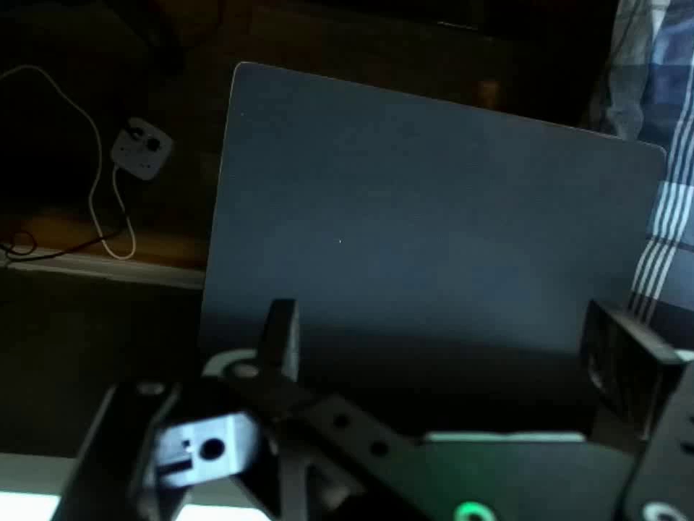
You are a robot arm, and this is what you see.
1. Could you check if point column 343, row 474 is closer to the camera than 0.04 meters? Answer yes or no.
No.
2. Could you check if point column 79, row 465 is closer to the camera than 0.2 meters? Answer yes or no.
Yes.
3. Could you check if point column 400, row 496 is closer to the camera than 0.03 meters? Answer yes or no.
No.
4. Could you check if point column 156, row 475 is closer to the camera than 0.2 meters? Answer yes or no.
Yes.
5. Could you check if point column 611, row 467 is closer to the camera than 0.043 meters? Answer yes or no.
No.
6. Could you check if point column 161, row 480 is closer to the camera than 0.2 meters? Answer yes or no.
Yes.
